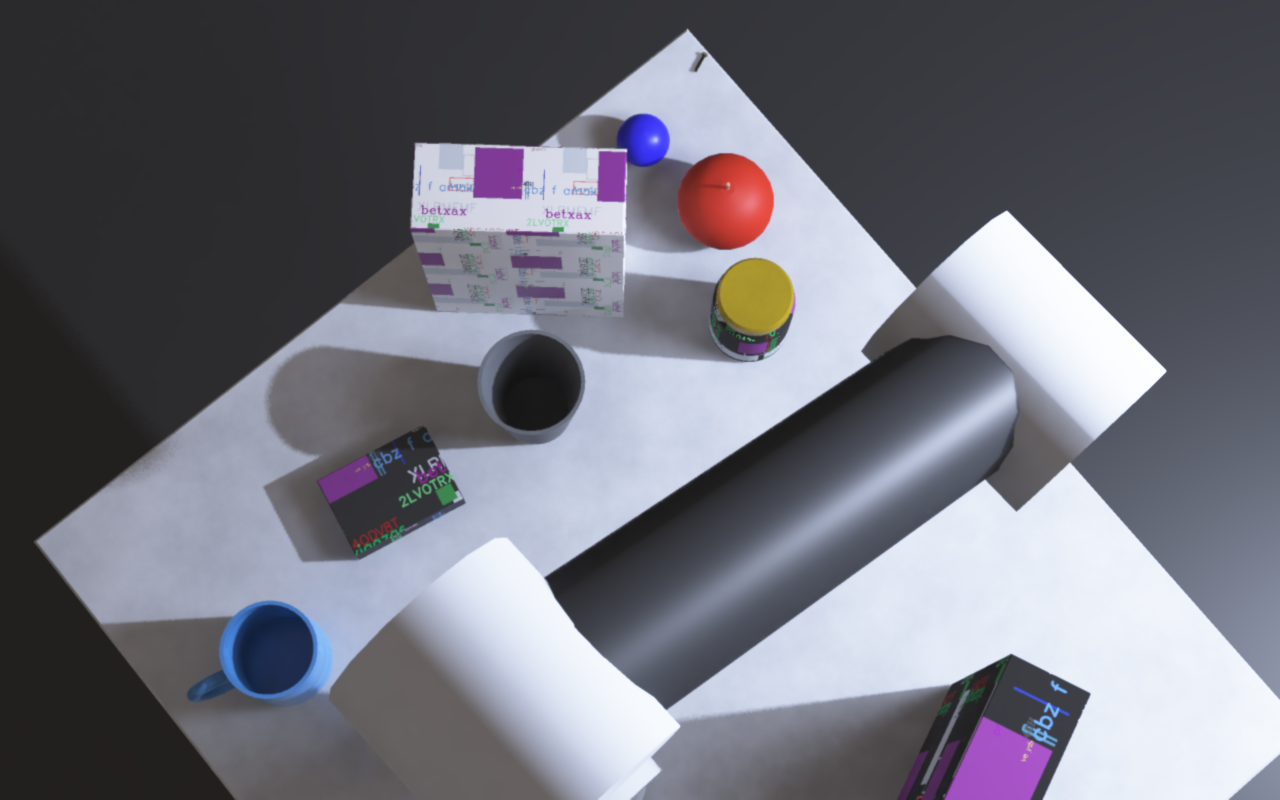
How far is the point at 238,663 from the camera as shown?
165.0 centimetres

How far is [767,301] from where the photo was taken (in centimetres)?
163.4

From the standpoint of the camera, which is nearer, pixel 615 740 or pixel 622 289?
pixel 615 740

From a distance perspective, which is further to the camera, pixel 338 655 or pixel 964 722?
pixel 338 655

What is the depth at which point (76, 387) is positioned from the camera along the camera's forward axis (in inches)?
97.65

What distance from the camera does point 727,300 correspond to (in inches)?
64.31

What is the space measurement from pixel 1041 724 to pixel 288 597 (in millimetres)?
601

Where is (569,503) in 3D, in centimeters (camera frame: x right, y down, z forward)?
(-5.5, 8.1, 170.0)

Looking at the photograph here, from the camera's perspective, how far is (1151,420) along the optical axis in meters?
2.484

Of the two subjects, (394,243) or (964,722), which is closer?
(964,722)

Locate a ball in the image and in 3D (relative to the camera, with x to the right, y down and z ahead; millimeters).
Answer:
(643, 139), at (3, -206, 1717)

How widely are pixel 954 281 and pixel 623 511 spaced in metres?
0.665

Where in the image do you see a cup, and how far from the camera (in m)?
(531, 385), 1.715 m

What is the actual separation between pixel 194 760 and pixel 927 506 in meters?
1.531

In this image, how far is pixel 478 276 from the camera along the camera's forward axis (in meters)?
1.620

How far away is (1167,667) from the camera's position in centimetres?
167.8

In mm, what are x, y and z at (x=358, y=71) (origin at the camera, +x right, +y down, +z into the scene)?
(-331, -387, 2561)

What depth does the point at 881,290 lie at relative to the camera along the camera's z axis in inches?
68.40

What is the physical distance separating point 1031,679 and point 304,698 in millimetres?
562
